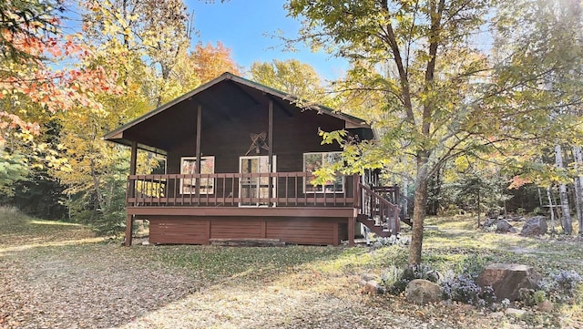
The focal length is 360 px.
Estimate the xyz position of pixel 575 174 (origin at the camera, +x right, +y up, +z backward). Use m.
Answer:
(4.68, -0.17, -5.94)

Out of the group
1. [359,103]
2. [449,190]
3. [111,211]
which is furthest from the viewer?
[449,190]

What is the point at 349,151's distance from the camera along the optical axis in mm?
6211

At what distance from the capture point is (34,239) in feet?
49.4

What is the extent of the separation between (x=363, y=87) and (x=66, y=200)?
74.9ft

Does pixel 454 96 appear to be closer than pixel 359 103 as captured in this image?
Yes

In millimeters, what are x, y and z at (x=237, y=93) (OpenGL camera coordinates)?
(-1823, 2390, -12117)

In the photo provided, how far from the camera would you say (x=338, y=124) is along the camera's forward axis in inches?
472

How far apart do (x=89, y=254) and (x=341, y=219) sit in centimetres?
719

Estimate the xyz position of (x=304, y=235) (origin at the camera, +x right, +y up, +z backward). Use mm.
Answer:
(393, -2111, -10703)

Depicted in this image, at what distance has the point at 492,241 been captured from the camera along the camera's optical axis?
1217 cm

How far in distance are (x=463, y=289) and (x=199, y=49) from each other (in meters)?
22.1

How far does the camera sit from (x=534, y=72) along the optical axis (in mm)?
5156

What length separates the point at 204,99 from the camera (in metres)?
11.9

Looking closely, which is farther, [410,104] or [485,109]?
[410,104]

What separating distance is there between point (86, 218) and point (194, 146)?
11916 millimetres

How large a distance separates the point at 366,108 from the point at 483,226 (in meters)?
12.6

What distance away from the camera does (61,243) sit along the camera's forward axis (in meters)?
13.2

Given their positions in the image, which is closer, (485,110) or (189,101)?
(485,110)

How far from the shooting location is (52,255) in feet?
33.6

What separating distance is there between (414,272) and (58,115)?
52.9 feet

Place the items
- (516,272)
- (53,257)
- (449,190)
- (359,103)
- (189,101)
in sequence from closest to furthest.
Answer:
1. (516,272)
2. (359,103)
3. (53,257)
4. (189,101)
5. (449,190)

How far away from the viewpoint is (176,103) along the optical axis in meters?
11.4
